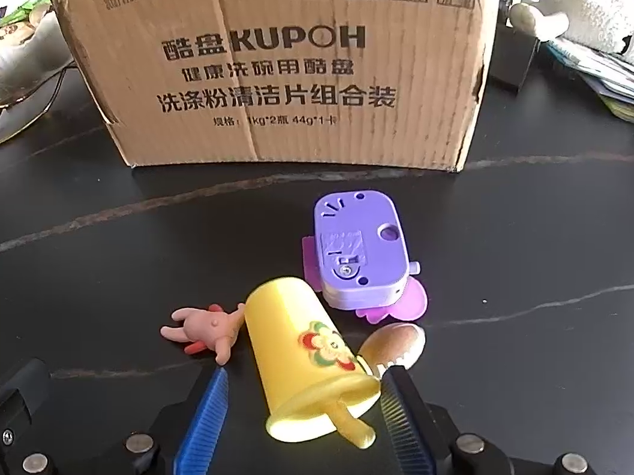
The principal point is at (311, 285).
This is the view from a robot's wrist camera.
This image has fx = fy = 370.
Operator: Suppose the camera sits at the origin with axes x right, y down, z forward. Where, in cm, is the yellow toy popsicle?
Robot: (0.1, 2.6, 10.3)
